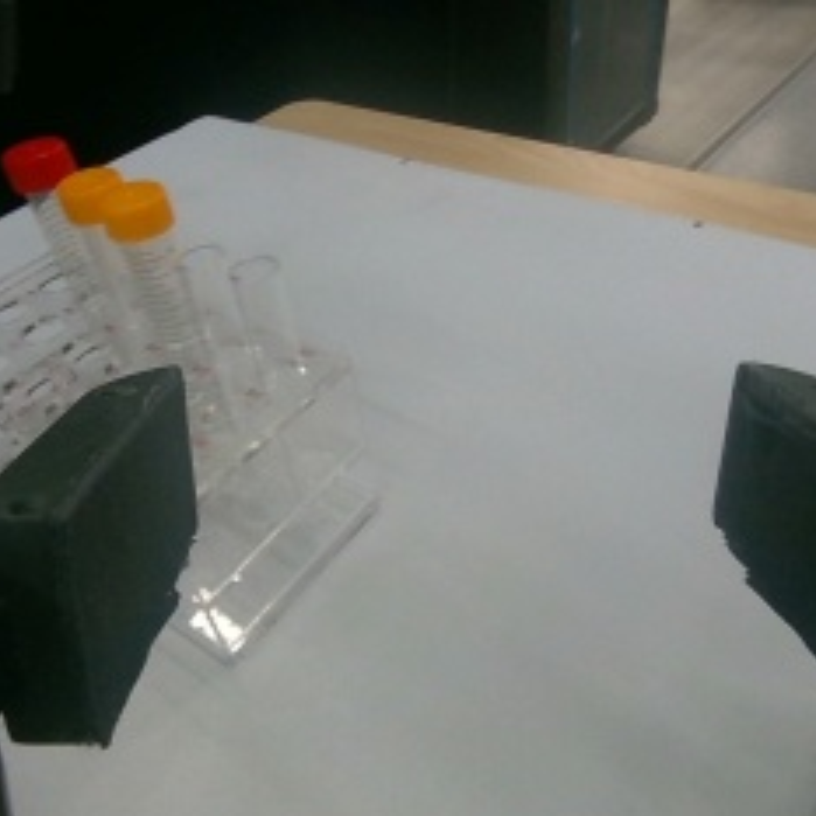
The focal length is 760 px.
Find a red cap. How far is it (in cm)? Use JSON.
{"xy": [40, 162], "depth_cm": 24.6}
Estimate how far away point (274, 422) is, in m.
0.224
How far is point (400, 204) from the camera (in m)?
0.468
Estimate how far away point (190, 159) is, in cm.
55.1
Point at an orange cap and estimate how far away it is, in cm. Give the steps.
Location: (138, 211)
Edge pixels: (103, 219), (168, 203)
Apparent span = √((168 − 103)² + (219 − 203)²) = 67 px
Physical span ≈ 2.0 cm
Depth = focal length × physical span ÷ apparent span = 760 × 2.0 ÷ 67 = 22.7 cm
